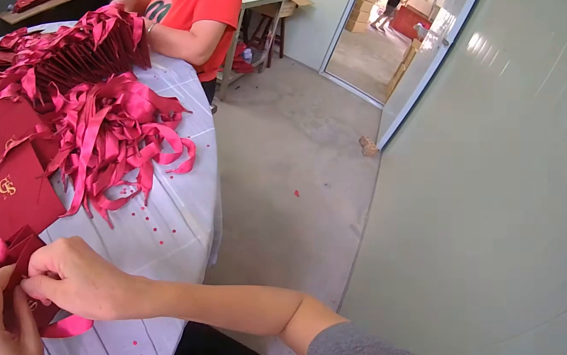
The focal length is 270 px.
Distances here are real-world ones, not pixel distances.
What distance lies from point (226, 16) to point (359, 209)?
138.0 centimetres

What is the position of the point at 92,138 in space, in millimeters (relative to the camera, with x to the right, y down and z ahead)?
(-278, -55, 308)

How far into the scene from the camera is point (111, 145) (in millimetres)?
334

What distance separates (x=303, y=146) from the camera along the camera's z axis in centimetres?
188.3

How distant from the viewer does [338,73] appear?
9.622ft

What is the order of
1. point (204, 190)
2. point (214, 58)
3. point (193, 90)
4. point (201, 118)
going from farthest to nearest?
1. point (214, 58)
2. point (193, 90)
3. point (201, 118)
4. point (204, 190)

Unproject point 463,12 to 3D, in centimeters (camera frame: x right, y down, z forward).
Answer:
(123.7, -109.4, 121.4)

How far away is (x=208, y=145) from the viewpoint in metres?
0.45

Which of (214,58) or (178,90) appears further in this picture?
(214,58)

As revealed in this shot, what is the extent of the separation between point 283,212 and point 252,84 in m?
1.33

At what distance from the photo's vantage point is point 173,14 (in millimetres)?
637

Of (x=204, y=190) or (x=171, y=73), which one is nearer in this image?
(x=204, y=190)

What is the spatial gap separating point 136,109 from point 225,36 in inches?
20.64

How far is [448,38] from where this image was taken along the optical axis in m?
1.33

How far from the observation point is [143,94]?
1.290 feet

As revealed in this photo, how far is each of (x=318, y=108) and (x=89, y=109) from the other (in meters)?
2.12

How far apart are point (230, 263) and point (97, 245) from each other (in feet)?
3.21

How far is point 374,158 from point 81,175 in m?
2.00

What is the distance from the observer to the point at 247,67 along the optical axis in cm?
199.8

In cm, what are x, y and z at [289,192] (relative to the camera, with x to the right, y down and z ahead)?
(3.3, 8.7, 154.3)

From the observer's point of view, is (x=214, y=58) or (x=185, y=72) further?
(x=214, y=58)

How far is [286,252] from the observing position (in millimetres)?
1265

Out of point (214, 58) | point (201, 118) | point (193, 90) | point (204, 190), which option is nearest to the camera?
point (204, 190)
